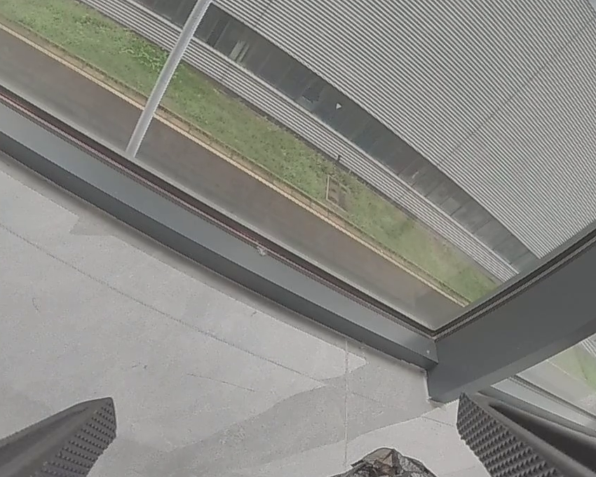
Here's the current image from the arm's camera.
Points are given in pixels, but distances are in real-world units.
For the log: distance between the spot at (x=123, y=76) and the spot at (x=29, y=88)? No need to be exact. Roughly 18 centimeters
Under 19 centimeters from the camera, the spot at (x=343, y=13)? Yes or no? No
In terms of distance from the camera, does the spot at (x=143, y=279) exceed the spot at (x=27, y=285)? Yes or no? Yes
